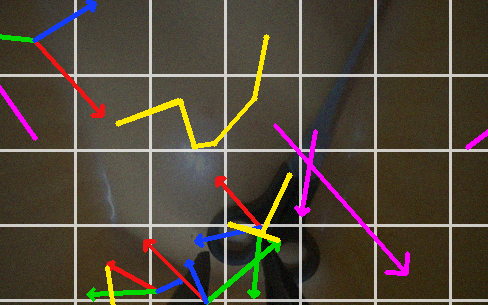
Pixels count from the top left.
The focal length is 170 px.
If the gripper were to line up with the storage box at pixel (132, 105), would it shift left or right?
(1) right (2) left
2
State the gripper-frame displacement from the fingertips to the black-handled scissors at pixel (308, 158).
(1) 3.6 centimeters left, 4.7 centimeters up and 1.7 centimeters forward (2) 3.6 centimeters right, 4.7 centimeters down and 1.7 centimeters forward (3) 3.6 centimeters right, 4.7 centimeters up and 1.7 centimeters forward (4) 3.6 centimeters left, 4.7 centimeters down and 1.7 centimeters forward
3
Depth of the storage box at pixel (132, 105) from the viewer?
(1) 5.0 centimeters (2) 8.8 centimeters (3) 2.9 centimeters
2
